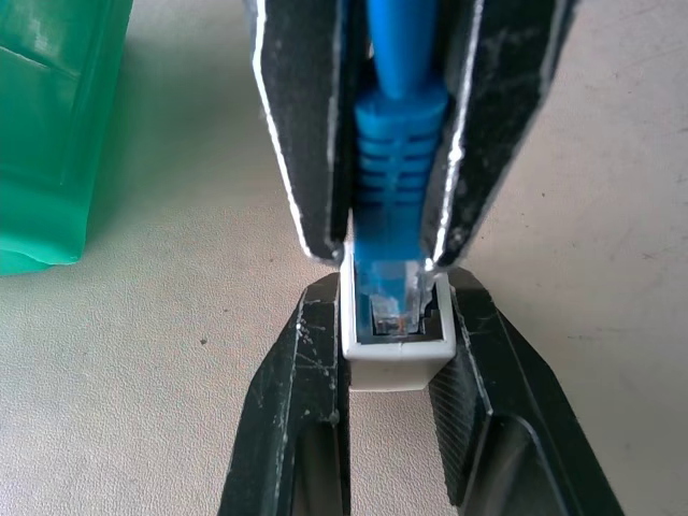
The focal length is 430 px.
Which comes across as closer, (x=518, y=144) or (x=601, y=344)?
(x=518, y=144)

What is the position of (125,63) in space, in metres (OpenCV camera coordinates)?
(-0.080, -0.072, 0.153)

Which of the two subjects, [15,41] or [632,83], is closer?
[15,41]

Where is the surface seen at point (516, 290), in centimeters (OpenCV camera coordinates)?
(4.2, 0.8, 10.4)

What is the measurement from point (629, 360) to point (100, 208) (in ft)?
0.480

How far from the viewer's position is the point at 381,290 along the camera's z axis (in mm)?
64

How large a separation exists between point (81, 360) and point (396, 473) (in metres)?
0.082

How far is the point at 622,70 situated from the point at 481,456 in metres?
0.130

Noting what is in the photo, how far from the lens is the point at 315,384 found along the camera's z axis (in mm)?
61

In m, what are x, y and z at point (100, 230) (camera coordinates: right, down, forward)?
(-0.071, -0.008, 0.122)

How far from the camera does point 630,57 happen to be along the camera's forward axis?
132 millimetres

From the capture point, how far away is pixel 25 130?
10.3 cm

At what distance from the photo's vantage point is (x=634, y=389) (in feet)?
0.300

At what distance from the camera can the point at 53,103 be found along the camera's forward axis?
111 millimetres

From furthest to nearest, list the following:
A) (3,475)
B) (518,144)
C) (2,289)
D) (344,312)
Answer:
(2,289)
(3,475)
(344,312)
(518,144)

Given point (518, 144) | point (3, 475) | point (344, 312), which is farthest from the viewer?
point (3, 475)

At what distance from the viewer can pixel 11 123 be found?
3.95 inches

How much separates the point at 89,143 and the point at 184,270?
4.6cm

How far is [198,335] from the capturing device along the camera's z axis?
10.6cm

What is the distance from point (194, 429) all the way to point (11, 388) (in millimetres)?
50

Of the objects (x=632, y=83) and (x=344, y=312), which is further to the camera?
(x=632, y=83)

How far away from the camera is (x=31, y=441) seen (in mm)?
99

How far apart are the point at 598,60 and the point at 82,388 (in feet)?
0.578
